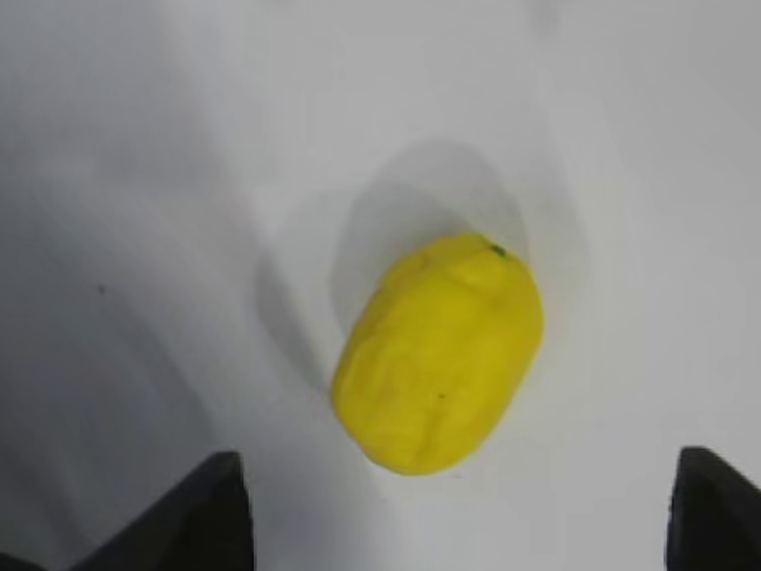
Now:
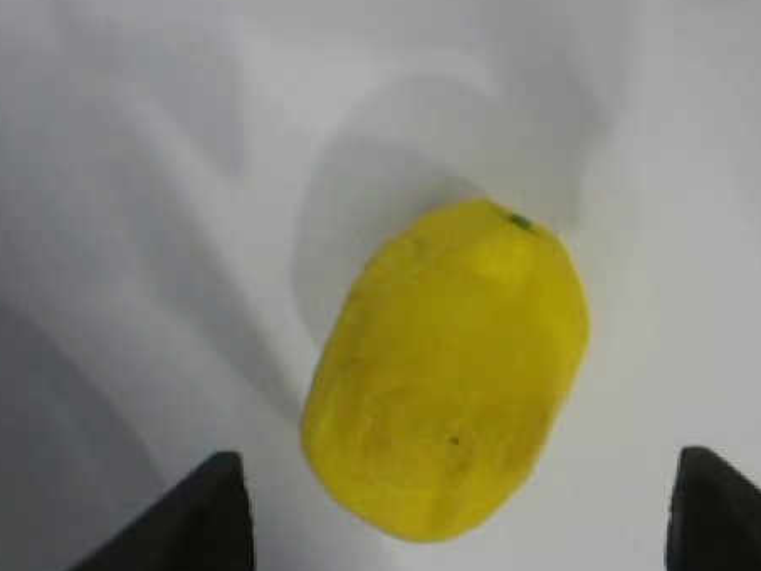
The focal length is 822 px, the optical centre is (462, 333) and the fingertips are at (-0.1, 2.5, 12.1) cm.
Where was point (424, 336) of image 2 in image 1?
[424, 320]
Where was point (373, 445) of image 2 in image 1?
[381, 395]
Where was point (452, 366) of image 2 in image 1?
[443, 343]
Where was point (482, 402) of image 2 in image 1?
[463, 370]
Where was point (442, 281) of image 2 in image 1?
[440, 285]
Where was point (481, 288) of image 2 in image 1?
[466, 292]
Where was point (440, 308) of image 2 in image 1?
[437, 302]
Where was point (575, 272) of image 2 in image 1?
[535, 286]
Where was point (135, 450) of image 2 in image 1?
[196, 411]
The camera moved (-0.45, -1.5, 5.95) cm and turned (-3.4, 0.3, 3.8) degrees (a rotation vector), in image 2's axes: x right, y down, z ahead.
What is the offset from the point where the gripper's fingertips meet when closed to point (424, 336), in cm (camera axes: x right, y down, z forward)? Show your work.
Same point in image 1: (424, 320)
Lens distortion: small
With the camera's turn undone = (424, 320) rotated by (3.4, -0.3, -3.8) degrees = (417, 274)
Parallax in y = 274 - 336 = -62 px
Pixels from centre = 274 - 333 = -59 px
Depth = (focal length * move down - pixels from centre * move ahead) / parallax = (822 * (-1.5) - (-59) * 5.95) / (-62) = (-1233 - (-351.05)) / (-62) = -881.95 / (-62) = 14.2 cm
Right of the camera = (x - centre x) * depth / focal length = (424 - 462) * 14.2 / 822 = -0.7 cm
Down from the camera = (y - centre y) * depth / focal length = (336 - 333) * 14.2 / 822 = 0.1 cm
Offset = (right, down, depth) - fingertips = (-0.7, 0.1, 14.2) - (-0.1, 2.5, 12.1) = (-0.6, -2.4, 2.1) cm
Between the fingers? no
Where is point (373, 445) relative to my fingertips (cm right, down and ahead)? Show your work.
Same point in image 1: (381, 395)
Lens distortion: small
With the camera's turn undone = (381, 395) rotated by (3.4, -0.3, -3.8) degrees = (380, 352)
Parallax in y = 352 - 445 = -93 px
Pixels from centre = 352 - 333 = 19 px
Depth = (focal length * move down - pixels from centre * move ahead) / parallax = (822 * (-1.5) - 19 * 5.95) / (-93) = (-1233 - 113.05) / (-93) = -1346.05 / (-93) = 14.5 cm
Right of the camera = (x - centre x) * depth / focal length = (373 - 462) * 14.5 / 822 = -1.6 cm
Down from the camera = (y - centre y) * depth / focal length = (445 - 333) * 14.5 / 822 = 2.0 cm
Offset = (right, down, depth) - fingertips = (-1.6, 2.0, 14.5) - (-0.1, 2.5, 12.1) = (-1.5, -0.5, 2.4) cm
Between the fingers? no
